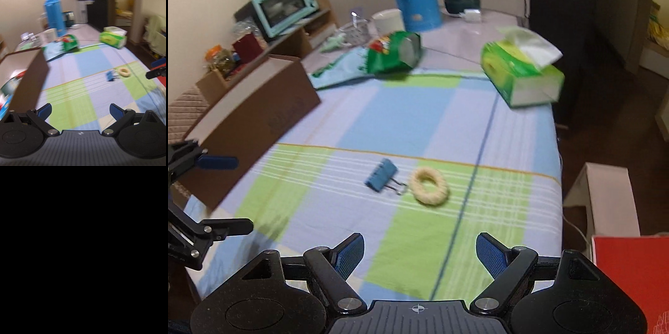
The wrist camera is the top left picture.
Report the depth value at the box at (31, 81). ~283 mm
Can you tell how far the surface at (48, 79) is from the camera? ~386 mm
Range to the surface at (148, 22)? ~1412 mm
